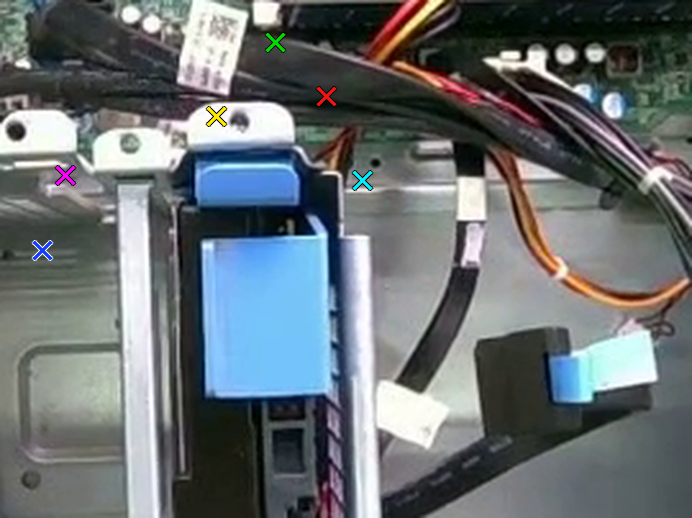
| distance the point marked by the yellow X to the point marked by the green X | 3 inches |
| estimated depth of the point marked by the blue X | 12 inches |
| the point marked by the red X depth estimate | 9 inches |
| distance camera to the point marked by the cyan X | 13 inches |
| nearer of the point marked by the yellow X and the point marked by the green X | the point marked by the yellow X |
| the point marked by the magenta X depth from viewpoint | 7 inches |
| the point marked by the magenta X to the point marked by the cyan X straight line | 6 inches |
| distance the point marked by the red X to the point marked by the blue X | 5 inches |
